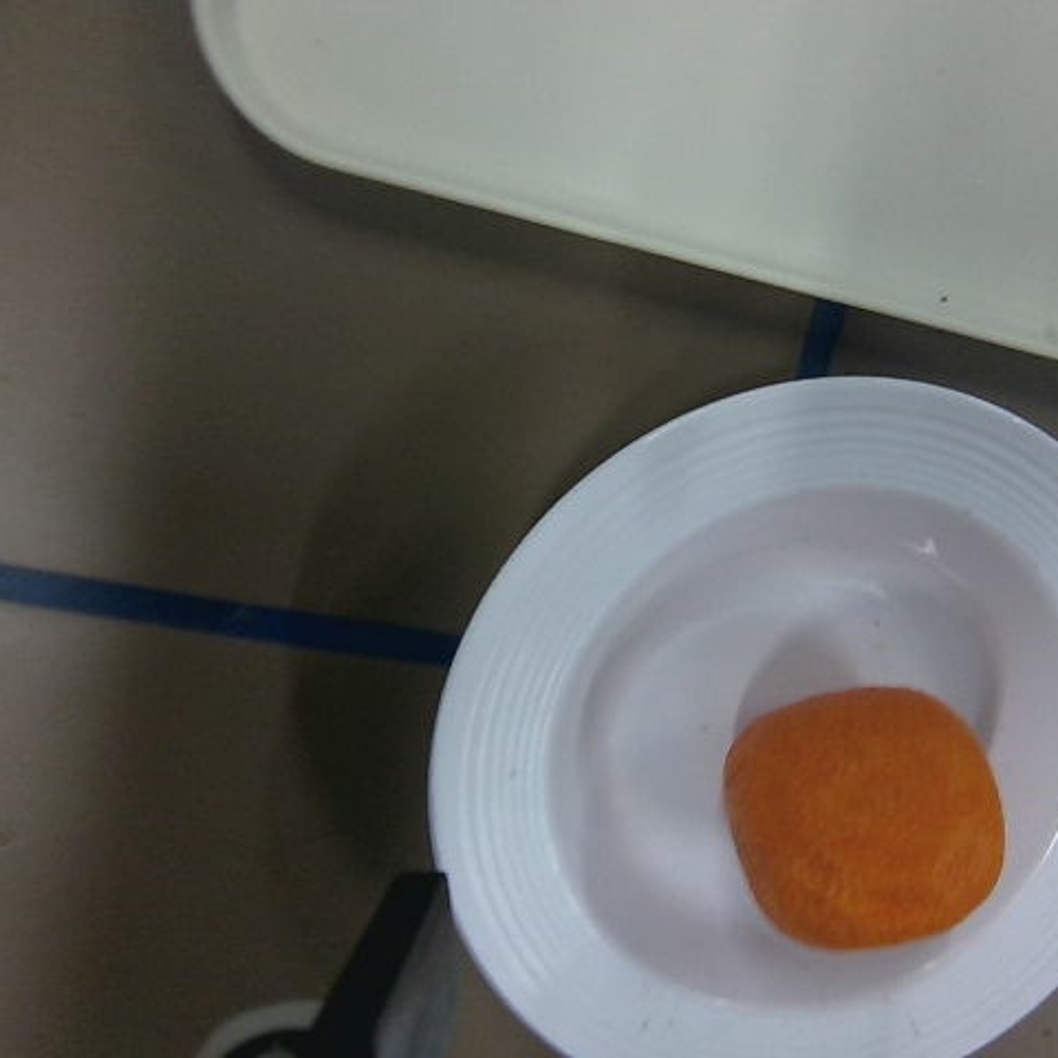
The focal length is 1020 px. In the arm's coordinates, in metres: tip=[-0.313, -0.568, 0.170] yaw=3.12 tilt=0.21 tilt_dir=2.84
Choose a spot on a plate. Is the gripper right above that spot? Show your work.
Plate: at (803, 538)
Spot straight below the gripper: (628, 664)
Error right in the picture ≈ 0.051 m
Error up in the picture ≈ 0.033 m
Picture right, in the arm's axes = (cos(yaw), sin(yaw)) = (cos(3.12), sin(3.12)) = (-1.000, 0.022)
Picture up, in the arm's axes = (-sin(yaw), cos(yaw)) = (-0.022, -1.000)
Move = error right · picture right + error up · picture up = 0.051 · (-1.000, 0.022) + 0.033 · (-0.022, -1.000) = (-0.052, -0.032) m
Goal = tip + move = (-0.313, -0.568) + (-0.052, -0.032) = (-0.365, -0.600) m
Length of the move = √((-0.052)² + (-0.032)²) = 0.061 m
Lined up (within 0.02 m)? 0.061 ≥ 0.02, so no
